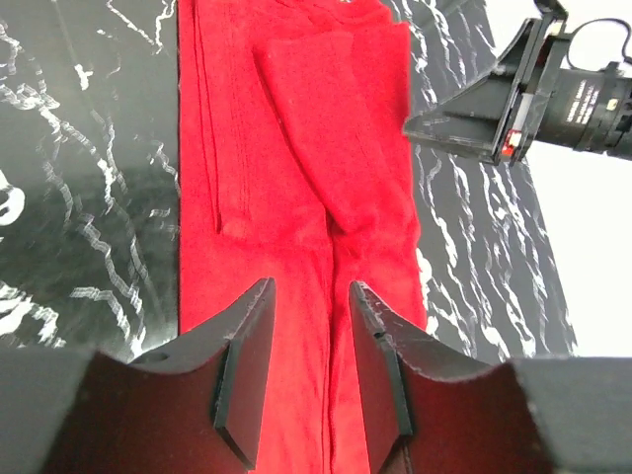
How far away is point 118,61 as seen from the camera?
268 millimetres

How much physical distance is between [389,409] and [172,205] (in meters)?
0.244

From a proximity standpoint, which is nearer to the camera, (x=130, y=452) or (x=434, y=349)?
(x=130, y=452)

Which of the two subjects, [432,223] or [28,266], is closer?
[28,266]

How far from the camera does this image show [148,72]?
278mm

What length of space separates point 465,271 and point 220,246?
0.288m

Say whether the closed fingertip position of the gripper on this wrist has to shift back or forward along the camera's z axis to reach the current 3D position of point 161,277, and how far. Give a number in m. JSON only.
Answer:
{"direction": "forward", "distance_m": 0.120}

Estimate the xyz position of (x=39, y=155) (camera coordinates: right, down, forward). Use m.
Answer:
(-0.174, -0.053, 0.238)

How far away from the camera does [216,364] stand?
0.232ft

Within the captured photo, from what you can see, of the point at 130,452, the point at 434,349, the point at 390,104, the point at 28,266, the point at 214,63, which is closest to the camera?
the point at 130,452

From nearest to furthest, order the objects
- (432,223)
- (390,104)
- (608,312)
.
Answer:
(390,104), (432,223), (608,312)

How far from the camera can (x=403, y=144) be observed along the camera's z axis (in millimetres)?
396

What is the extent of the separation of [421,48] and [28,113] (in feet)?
1.268

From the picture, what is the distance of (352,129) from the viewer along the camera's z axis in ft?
1.169

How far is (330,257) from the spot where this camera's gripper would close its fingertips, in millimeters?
186

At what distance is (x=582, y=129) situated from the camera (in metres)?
0.282

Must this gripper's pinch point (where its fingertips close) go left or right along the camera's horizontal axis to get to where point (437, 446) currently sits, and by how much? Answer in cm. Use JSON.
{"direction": "right", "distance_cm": 1.9}

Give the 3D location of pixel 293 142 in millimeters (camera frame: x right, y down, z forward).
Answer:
(-20, -82, 321)

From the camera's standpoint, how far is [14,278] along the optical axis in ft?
0.742

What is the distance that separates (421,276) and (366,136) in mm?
153

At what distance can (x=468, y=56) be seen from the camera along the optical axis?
0.485 m

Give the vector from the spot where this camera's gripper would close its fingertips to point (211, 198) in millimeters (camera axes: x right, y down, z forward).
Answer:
(-77, -50, 137)

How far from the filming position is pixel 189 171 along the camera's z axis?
0.282m

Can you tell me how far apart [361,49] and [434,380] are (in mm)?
383

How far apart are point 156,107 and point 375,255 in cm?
21.9

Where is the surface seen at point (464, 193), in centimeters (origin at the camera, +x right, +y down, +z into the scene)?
(17.4, -5.6, 45.3)

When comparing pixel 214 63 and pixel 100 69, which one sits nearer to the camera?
pixel 100 69
